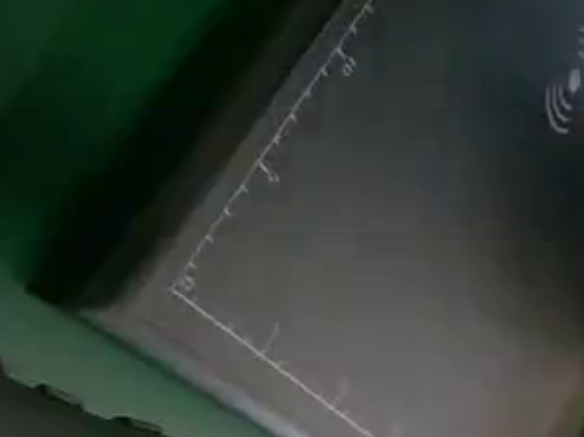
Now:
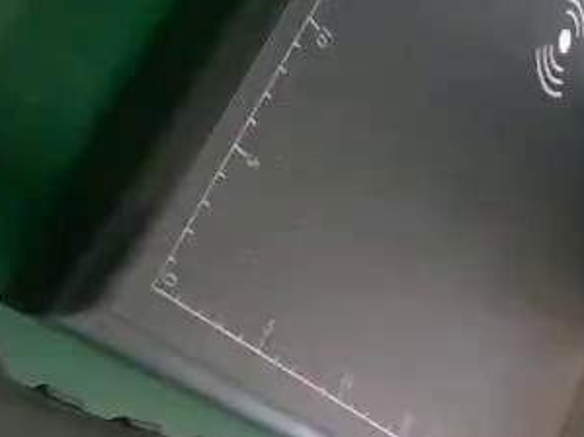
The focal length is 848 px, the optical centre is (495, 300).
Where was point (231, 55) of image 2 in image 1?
[262, 78]
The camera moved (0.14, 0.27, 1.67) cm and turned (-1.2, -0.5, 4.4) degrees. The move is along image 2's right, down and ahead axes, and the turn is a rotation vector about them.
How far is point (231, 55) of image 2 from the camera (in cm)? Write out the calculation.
Match in image 1: (262, 78)
Lens distortion: small
With the camera's turn undone = (262, 78) rotated by (1.2, 0.5, -4.4) degrees = (252, 78)
Disparity in y = 78 − 55 = 23 px
Pixels from centre = 78 − 300 = -222 px
Depth = (focal length × move down − pixels from centre × move ahead) ÷ disparity = (848 × 0.27 − (-222) × 1.67) ÷ 23 = (228.96 − (-370.74)) ÷ 23 = 599.7 ÷ 23 = 26.1 cm
